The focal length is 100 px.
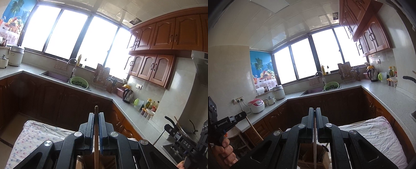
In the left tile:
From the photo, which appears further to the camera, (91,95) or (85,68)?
(85,68)

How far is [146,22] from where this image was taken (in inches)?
53.33

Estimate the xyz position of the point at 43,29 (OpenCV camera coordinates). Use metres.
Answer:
(-1.245, -1.200, 1.557)

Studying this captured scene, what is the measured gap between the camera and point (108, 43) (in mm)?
2029

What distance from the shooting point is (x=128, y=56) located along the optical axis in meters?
1.993

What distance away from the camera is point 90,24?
1833 mm

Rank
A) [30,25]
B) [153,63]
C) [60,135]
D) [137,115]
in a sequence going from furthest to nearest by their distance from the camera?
[30,25] > [153,63] > [137,115] > [60,135]

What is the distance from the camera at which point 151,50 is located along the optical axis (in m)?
1.210

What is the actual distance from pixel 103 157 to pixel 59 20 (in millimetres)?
2313

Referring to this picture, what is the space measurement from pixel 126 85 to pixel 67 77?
114.9cm

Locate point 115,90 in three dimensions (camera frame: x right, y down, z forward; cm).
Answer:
(24.0, 11.3, 197.0)

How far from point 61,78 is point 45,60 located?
0.518 m

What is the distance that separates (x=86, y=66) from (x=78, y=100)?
827 millimetres

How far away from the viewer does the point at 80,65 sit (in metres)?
1.812

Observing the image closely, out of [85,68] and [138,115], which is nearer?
[138,115]

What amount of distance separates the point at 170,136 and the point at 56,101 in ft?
4.920

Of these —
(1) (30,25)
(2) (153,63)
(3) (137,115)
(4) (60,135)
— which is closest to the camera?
(4) (60,135)

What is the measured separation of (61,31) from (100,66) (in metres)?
1.138

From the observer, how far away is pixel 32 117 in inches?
47.95

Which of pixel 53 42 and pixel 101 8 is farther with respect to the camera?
pixel 53 42

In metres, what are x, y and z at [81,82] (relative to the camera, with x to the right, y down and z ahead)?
(-0.378, -0.039, 1.621)

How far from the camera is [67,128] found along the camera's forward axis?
141.4 centimetres

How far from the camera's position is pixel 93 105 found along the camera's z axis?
141.7cm
